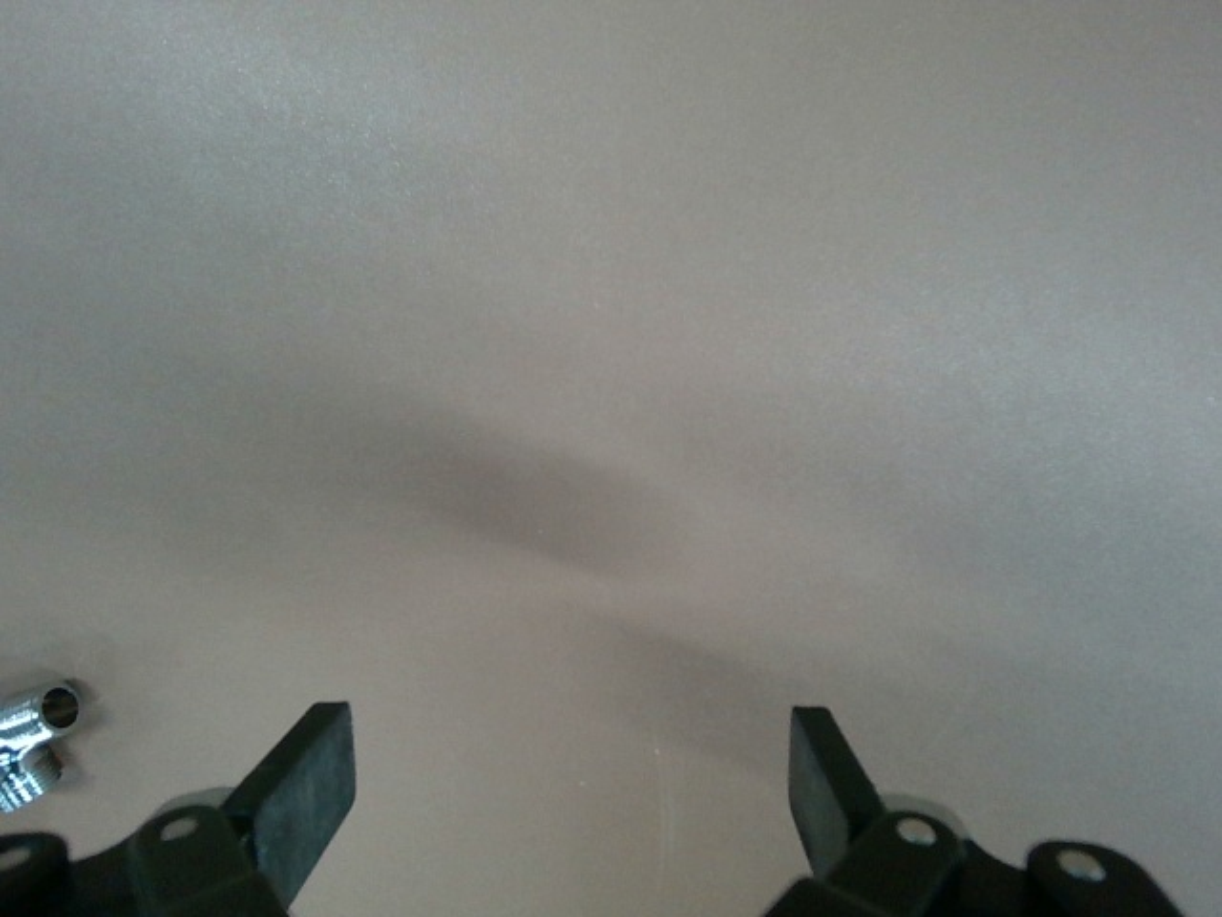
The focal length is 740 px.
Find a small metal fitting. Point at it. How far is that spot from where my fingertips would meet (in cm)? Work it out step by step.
Where the fingertips would meet: at (570, 746), depth ≈ 16.4 cm
Small metal fitting: at (41, 715), depth ≈ 25.1 cm
Forward = object depth − fingertip depth = 25.1 − 16.4 = 8.7 cm
Right of the fingertips ≈ -18.7 cm
Down from the fingertips ≈ 2.3 cm
Distance = √(forward² + right² + down²) = √(8.7² + (-18.7)² + 2.3²) = 20.8 cm
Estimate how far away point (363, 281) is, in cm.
22.6
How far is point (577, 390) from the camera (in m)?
0.230
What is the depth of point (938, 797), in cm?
25.6
